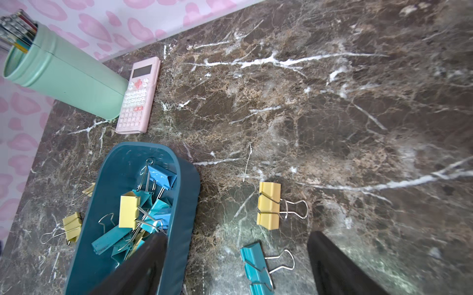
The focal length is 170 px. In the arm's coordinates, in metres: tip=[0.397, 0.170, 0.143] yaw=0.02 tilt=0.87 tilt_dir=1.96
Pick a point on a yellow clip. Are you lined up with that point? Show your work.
Yellow clip: pixel (269, 204)
Where the gripper would land if lowered straight down: (272, 225)
Error right in the picture ≈ -0.003 m
Error up in the picture ≈ 0.021 m
Picture right, in the arm's axes = (cos(yaw), sin(yaw)) = (cos(0.02), sin(0.02)) = (1.000, 0.020)
Picture up, in the arm's axes = (-sin(yaw), cos(yaw)) = (-0.020, 1.000)
Move = error right · picture right + error up · picture up = -0.003 · (1.000, 0.020) + 0.021 · (-0.020, 1.000) = (-0.003, 0.021) m
New position = tip + move = (0.397, 0.170) + (-0.003, 0.021) = (0.394, 0.191) m
Length of the move = √((-0.003)² + 0.021²) = 0.021 m
Lined up (within 0.02 m)? 0.021 ≥ 0.02, so no
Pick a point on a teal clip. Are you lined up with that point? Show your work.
Teal clip: pixel (255, 266)
Where the gripper would land if lowered straight down: (272, 225)
Error right in the picture ≈ -0.023 m
Error up in the picture ≈ -0.041 m
Picture right, in the arm's axes = (cos(yaw), sin(yaw)) = (cos(0.02), sin(0.02)) = (1.000, 0.020)
Picture up, in the arm's axes = (-sin(yaw), cos(yaw)) = (-0.020, 1.000)
Move = error right · picture right + error up · picture up = -0.023 · (1.000, 0.020) + (-0.041) · (-0.020, 1.000) = (-0.022, -0.041) m
New position = tip + move = (0.397, 0.170) + (-0.022, -0.041) = (0.375, 0.129) m
Length of the move = √((-0.022)² + (-0.041)²) = 0.047 m
Lined up (within 0.02 m)? 0.047 ≥ 0.02, so no
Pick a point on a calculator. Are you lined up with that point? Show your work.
Calculator: pixel (138, 97)
Where the gripper would land if lowered straight down: (272, 225)
Error right in the picture ≈ -0.266 m
Error up in the picture ≈ 0.223 m
Picture right, in the arm's axes = (cos(yaw), sin(yaw)) = (cos(0.02), sin(0.02)) = (1.000, 0.020)
Picture up, in the arm's axes = (-sin(yaw), cos(yaw)) = (-0.020, 1.000)
Move = error right · picture right + error up · picture up = -0.266 · (1.000, 0.020) + 0.223 · (-0.020, 1.000) = (-0.270, 0.218) m
New position = tip + move = (0.397, 0.170) + (-0.270, 0.218) = (0.127, 0.388) m
Length of the move = √((-0.270)² + 0.218²) = 0.347 m
Lined up (within 0.02 m)? 0.347 ≥ 0.02, so no
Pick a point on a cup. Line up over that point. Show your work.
Cup: pixel (67, 74)
Where the gripper would land if lowered straight down: (272, 225)
Error right in the picture ≈ -0.327 m
Error up in the picture ≈ 0.225 m
Picture right, in the arm's axes = (cos(yaw), sin(yaw)) = (cos(0.02), sin(0.02)) = (1.000, 0.020)
Picture up, in the arm's axes = (-sin(yaw), cos(yaw)) = (-0.020, 1.000)
Move = error right · picture right + error up · picture up = -0.327 · (1.000, 0.020) + 0.225 · (-0.020, 1.000) = (-0.332, 0.218) m
New position = tip + move = (0.397, 0.170) + (-0.332, 0.218) = (0.065, 0.388) m
Length of the move = √((-0.332)² + 0.218²) = 0.397 m
Lined up to begin with (within 0.02 m)? 0.397 ≥ 0.02, so no
